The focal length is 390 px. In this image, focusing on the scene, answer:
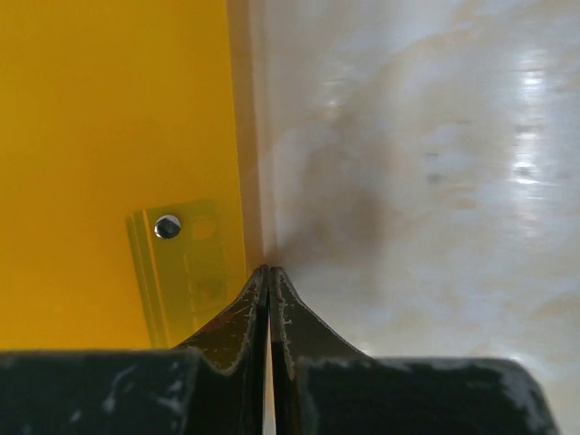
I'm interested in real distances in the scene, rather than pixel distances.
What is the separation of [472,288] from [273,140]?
0.083 m

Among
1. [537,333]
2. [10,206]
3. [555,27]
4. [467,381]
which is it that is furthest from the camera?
[10,206]

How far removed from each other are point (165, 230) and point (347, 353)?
0.099m

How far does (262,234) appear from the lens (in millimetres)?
146

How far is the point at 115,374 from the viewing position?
32 mm

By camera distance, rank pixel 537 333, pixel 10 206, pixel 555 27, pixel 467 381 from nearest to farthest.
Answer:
pixel 467 381, pixel 555 27, pixel 537 333, pixel 10 206

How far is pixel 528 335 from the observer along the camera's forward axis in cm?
13.3

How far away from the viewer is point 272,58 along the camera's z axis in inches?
4.78

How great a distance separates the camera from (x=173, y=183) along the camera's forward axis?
14.5cm

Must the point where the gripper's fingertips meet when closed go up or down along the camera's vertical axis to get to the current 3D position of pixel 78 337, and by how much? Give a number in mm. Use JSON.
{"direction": "down", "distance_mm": 33}

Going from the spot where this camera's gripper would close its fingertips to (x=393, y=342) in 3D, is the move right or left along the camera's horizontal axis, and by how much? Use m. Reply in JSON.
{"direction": "right", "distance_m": 0.047}

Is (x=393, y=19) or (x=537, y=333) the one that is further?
(x=537, y=333)

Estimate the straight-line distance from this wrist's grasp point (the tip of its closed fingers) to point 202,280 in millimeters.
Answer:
30

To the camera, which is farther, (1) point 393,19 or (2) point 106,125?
(2) point 106,125

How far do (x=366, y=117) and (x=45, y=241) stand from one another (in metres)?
0.137

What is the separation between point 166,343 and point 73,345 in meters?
0.045

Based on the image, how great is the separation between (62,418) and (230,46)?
0.117 meters

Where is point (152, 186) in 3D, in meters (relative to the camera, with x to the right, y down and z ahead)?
(-0.052, -0.012, 0.147)

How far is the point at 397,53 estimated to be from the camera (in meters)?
0.112

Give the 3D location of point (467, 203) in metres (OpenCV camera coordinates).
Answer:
(0.055, -0.004, 0.122)

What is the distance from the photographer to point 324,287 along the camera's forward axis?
0.147 m

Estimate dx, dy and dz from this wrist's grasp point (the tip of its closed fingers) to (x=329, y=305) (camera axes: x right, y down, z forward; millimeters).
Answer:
(23, 12, 1)

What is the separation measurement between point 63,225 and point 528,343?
0.179 meters

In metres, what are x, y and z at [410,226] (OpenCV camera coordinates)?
(0.039, 0.003, 0.130)

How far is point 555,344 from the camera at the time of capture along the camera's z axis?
0.432ft

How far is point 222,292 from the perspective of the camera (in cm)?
15.9

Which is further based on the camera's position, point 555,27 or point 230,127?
point 230,127
